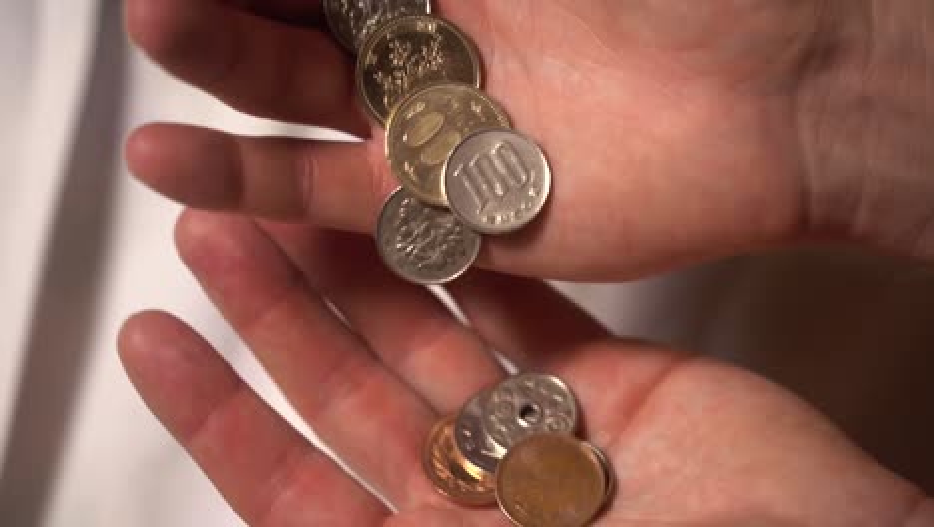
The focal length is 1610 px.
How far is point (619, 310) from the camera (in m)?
0.410
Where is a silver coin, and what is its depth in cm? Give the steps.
Pixel: (497, 180)
Edges: (446, 188), (549, 172)
Size in pixels = sqrt((549 - 446)**2 + (188 - 172)**2) = 104 px
Real size ~ 2.2 cm
Depth = focal length * real size / size in pixels = 1610 * 2.2 / 104 = 34.1 cm
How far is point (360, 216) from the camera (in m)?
0.342
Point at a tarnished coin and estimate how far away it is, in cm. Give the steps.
Pixel: (412, 62)
Edges: (358, 82), (469, 40)
Size in pixels = sqrt((469 - 358)**2 + (82 - 40)**2) = 119 px
Real size ~ 2.6 cm
Depth = focal length * real size / size in pixels = 1610 * 2.6 / 119 = 35.2 cm
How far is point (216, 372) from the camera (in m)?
0.351
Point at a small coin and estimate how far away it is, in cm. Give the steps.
Pixel: (436, 134)
Edges: (398, 176), (475, 88)
Size in pixels = sqrt((475 - 398)**2 + (176 - 88)**2) = 117 px
Real size ~ 2.5 cm
Depth = focal length * real size / size in pixels = 1610 * 2.5 / 117 = 34.4 cm
